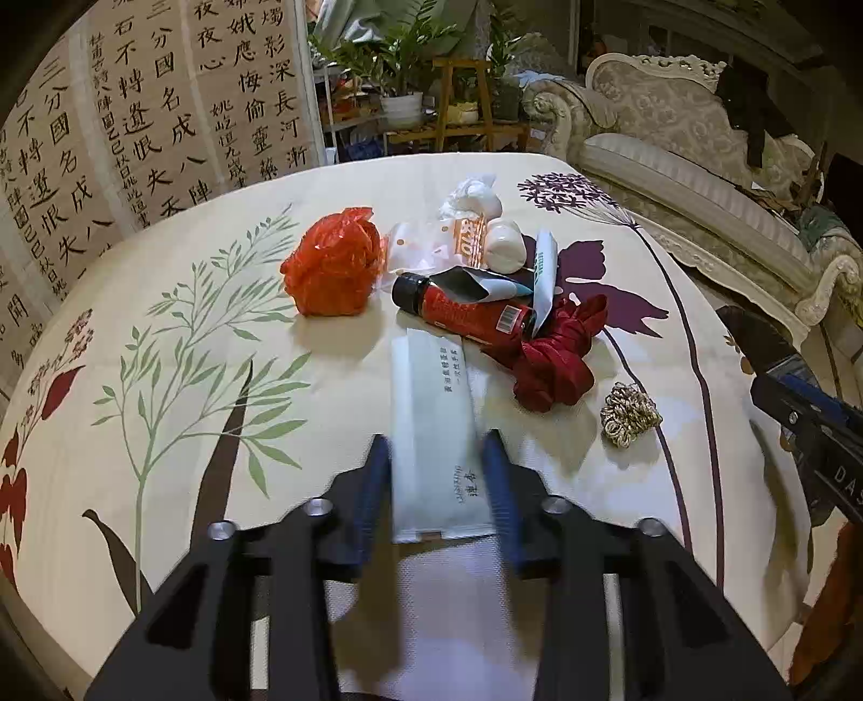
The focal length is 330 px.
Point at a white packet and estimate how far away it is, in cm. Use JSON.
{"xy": [438, 485], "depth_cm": 10.9}
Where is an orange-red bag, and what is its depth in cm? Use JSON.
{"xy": [330, 273], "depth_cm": 15.2}
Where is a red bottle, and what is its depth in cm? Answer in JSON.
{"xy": [490, 322], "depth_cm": 14.2}
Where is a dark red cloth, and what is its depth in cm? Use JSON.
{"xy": [549, 371], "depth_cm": 11.6}
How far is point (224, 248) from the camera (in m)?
0.240
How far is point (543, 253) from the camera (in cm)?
17.7
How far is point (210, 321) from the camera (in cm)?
18.0
